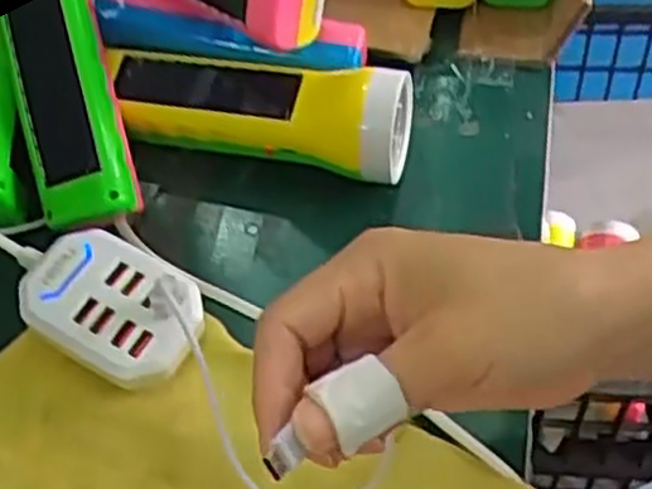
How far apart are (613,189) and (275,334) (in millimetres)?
702

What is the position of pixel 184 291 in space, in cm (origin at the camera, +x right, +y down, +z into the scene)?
(-5.9, 2.0, 38.6)

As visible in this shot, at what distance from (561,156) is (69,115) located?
23.44 inches

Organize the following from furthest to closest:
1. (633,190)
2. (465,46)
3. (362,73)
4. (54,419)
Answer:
(633,190) → (465,46) → (362,73) → (54,419)

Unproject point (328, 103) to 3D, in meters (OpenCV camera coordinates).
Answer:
(0.001, -0.066, 0.432)

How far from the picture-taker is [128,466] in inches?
14.39

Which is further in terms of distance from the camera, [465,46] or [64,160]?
[465,46]

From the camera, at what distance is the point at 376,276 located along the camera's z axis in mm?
284

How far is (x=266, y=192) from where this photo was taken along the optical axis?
449 mm

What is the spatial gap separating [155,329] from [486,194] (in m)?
0.180

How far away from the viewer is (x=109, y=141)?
0.420m

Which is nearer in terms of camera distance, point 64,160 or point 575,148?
point 64,160

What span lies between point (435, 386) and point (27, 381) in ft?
0.650

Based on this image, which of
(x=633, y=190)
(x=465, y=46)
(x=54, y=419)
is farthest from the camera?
(x=633, y=190)

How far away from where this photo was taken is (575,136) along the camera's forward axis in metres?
0.914

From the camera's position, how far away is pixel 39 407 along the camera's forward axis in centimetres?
38.2

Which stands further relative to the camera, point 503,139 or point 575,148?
point 575,148

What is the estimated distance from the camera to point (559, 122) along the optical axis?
0.908m

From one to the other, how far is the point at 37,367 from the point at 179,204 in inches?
4.10

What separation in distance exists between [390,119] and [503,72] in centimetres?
10.2

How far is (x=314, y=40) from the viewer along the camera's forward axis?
0.445 metres

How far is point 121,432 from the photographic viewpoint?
37.4 centimetres

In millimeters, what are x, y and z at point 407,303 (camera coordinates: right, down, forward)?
(25, 18, 280)
